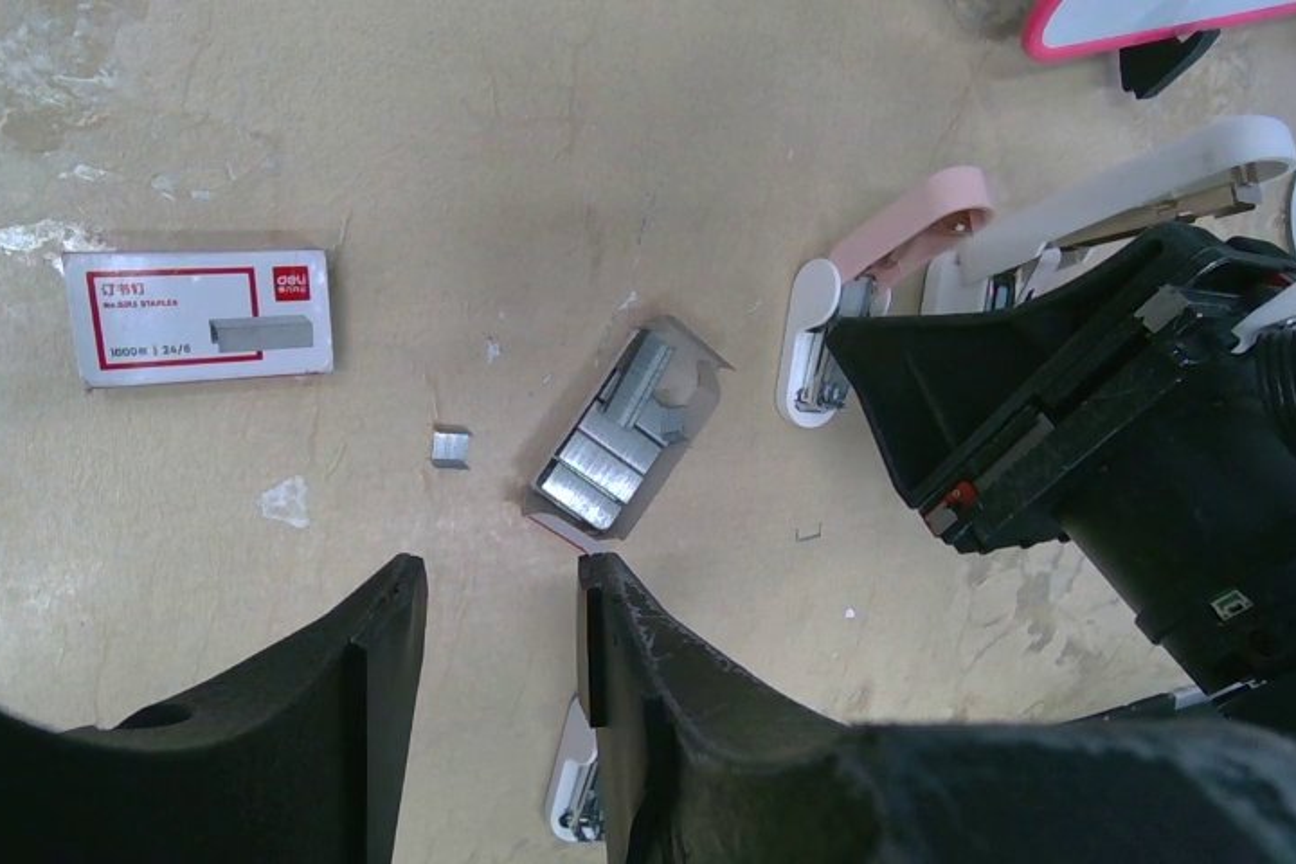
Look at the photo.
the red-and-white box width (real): 4cm
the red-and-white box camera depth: 22cm
